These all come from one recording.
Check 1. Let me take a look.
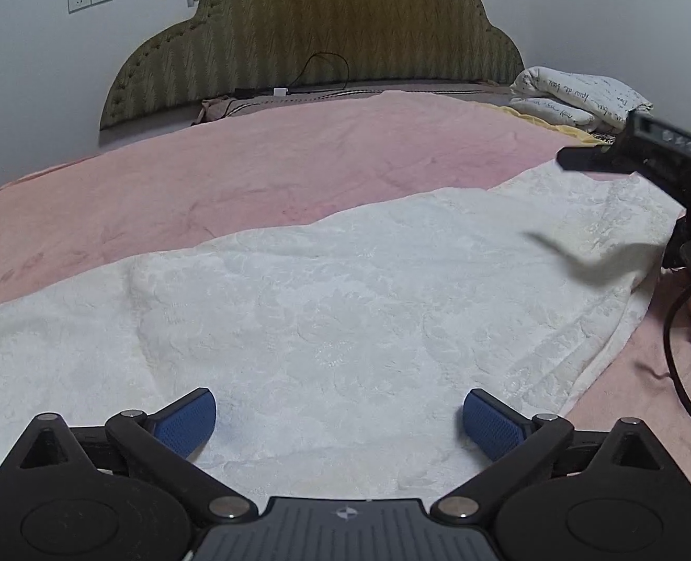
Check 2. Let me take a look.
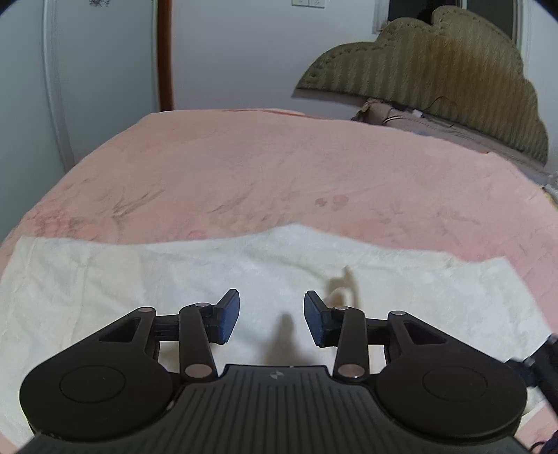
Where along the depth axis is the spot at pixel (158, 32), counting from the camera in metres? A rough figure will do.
Maybe 1.01 m.
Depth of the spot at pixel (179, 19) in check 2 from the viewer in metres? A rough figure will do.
Estimated at 1.01 m.
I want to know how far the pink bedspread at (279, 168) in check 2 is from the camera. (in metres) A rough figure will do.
Estimated at 0.43 m.
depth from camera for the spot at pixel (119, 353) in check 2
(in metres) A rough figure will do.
0.06 m from the camera.
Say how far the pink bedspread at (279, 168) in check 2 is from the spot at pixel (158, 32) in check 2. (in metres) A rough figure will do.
I get 1.34 m.
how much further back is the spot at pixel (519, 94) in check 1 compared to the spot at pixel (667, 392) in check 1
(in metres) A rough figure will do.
0.77 m behind.
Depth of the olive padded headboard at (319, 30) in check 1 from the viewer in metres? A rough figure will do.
1.29 m or so.
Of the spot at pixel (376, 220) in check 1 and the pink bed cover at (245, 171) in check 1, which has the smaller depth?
Looks like the spot at pixel (376, 220) in check 1.
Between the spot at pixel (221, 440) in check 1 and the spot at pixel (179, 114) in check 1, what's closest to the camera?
Looks like the spot at pixel (221, 440) in check 1.
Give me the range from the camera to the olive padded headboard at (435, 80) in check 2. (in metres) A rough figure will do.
I'd estimate 1.08 m.
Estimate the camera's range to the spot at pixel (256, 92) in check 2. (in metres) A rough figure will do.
1.31 m or so.
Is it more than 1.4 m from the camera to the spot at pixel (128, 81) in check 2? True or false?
False
